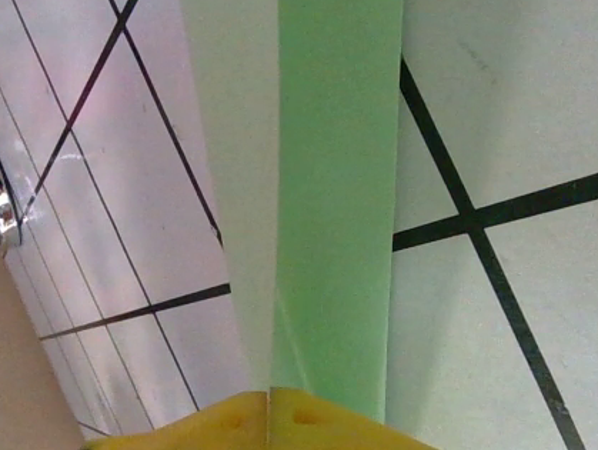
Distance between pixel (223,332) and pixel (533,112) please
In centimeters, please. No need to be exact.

Around 16 centimeters.

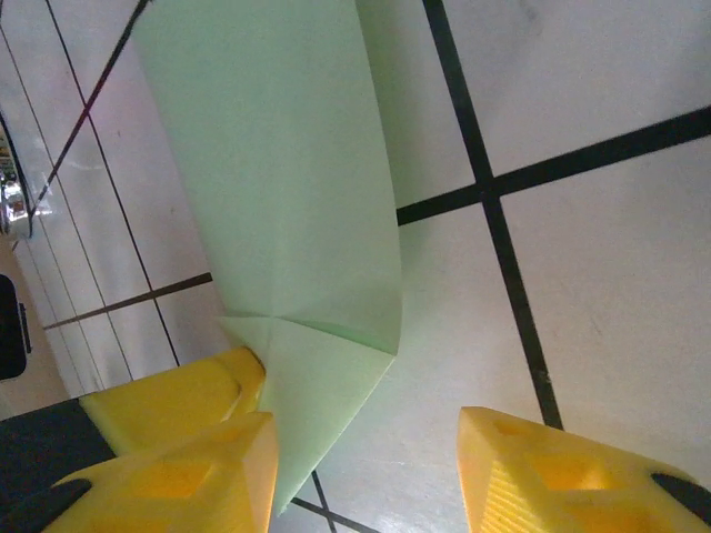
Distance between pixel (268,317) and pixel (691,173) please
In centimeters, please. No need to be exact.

Around 13 centimeters.

